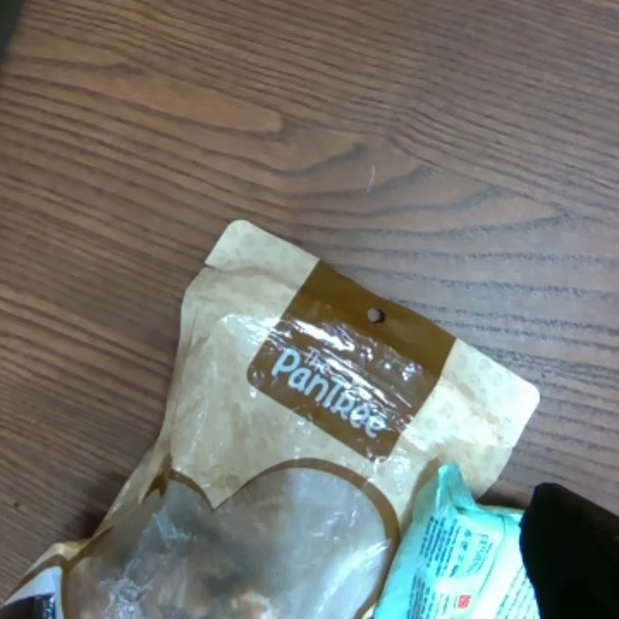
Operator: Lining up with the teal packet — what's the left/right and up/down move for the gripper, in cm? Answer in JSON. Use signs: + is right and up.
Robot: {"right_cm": 8.0, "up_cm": -11.3}
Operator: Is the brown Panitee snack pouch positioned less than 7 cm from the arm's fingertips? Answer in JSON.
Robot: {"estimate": false}
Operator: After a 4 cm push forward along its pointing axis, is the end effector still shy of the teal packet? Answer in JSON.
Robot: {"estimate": true}
